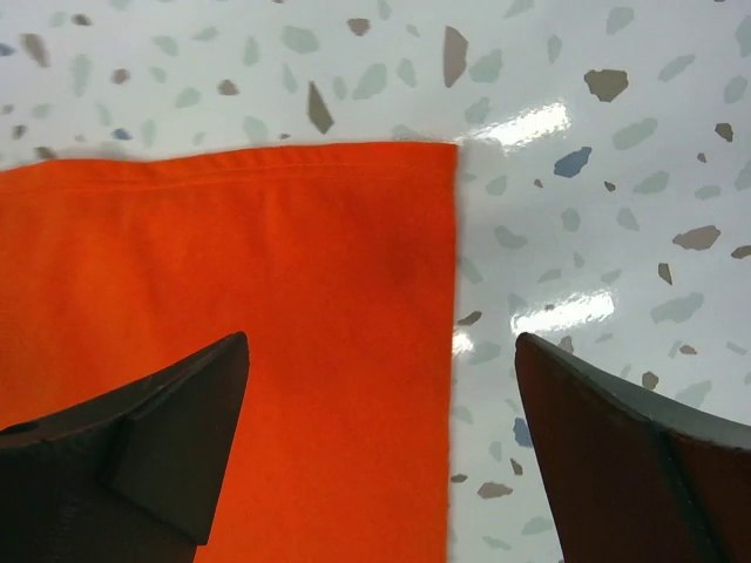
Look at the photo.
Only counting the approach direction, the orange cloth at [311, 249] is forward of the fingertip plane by 10.1 centimetres.
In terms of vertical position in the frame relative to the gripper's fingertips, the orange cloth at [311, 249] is further up.
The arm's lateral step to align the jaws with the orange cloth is 4.0 centimetres left.
